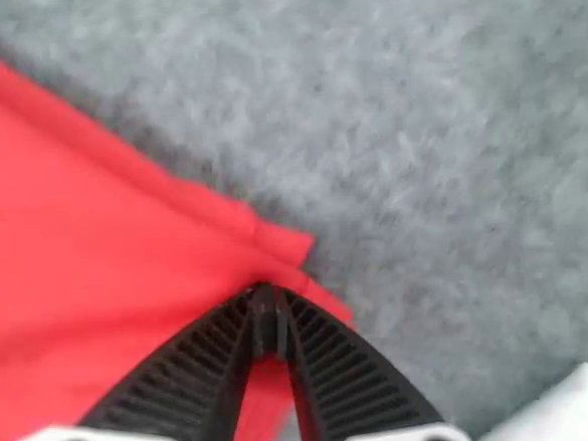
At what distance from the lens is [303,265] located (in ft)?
0.487

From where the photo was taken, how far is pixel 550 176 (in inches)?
5.92

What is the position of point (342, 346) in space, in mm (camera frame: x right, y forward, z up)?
(11, 104, -28)

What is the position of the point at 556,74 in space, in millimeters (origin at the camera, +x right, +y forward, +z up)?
(81, 142, 45)

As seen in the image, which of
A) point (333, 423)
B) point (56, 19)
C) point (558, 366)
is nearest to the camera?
point (333, 423)

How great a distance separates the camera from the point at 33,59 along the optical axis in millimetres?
126

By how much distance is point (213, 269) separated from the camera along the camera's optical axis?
0.437ft

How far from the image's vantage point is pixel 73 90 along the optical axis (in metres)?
0.128

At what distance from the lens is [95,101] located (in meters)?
0.130

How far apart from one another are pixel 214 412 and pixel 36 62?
105 millimetres

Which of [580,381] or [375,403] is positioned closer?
[375,403]

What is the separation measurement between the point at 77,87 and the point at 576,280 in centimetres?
17.3

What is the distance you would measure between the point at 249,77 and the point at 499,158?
83 mm

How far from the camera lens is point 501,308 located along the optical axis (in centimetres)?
16.0

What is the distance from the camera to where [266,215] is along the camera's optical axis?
142mm

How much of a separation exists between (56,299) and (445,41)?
0.447ft

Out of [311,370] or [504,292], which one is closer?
[311,370]

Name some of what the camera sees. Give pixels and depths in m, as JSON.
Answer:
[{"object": "red shirt", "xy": [98, 264], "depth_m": 0.130}]
